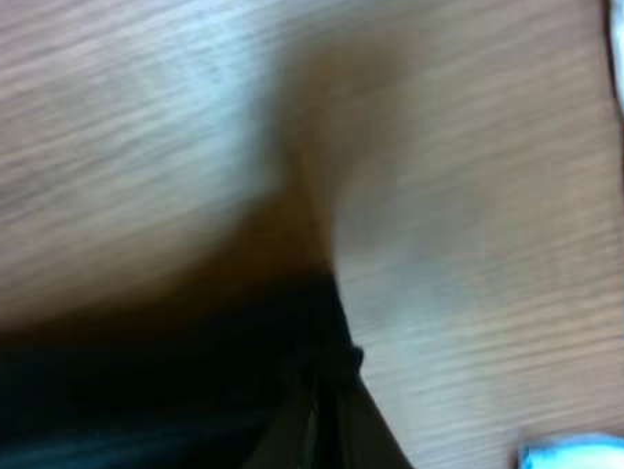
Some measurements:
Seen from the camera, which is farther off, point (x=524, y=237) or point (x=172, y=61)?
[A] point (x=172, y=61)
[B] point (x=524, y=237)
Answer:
B
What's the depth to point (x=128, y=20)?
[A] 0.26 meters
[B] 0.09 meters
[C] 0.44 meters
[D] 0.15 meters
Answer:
D
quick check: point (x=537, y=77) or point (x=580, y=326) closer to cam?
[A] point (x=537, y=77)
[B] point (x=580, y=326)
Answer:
A
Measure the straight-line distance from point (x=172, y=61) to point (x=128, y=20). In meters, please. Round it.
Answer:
0.02 meters
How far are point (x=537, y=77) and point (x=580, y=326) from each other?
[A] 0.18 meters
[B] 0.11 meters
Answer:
B
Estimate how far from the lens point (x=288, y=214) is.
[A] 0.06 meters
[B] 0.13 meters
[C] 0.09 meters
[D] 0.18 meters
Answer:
D
